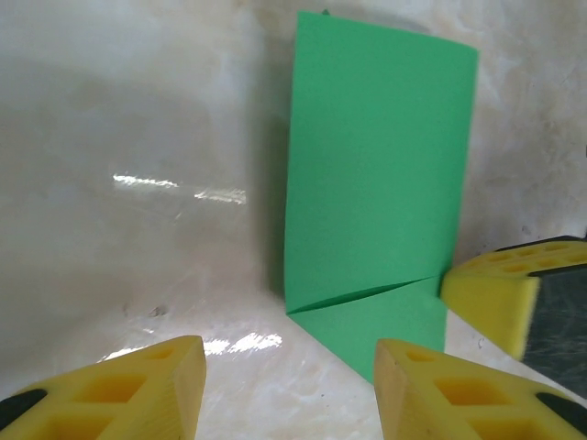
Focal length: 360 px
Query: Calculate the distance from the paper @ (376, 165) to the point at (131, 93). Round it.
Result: 9 centimeters
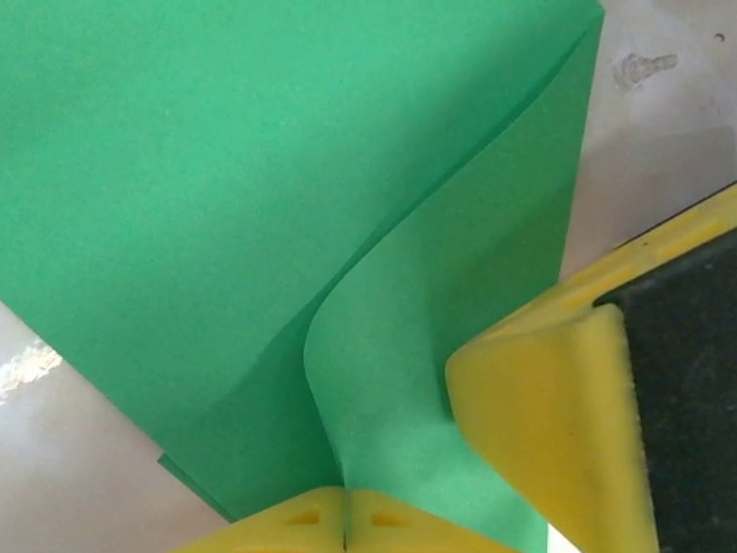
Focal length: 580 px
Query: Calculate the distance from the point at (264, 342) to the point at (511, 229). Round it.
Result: 5 centimeters
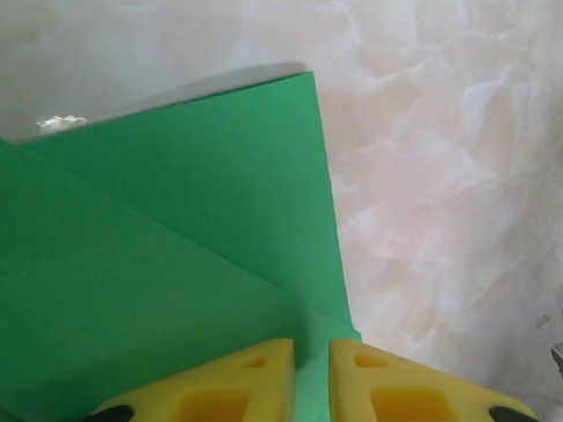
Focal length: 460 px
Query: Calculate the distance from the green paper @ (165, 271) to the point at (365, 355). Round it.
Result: 4 centimeters
